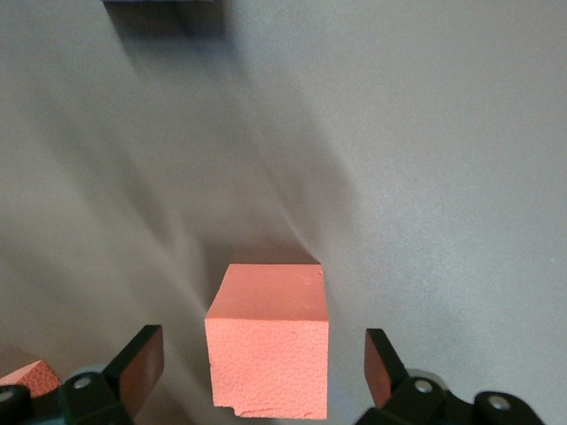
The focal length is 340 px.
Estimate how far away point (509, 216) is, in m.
0.20
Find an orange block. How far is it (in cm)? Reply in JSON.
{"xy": [267, 322], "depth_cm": 16.1}
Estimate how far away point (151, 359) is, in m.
0.14
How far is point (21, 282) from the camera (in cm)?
23.5
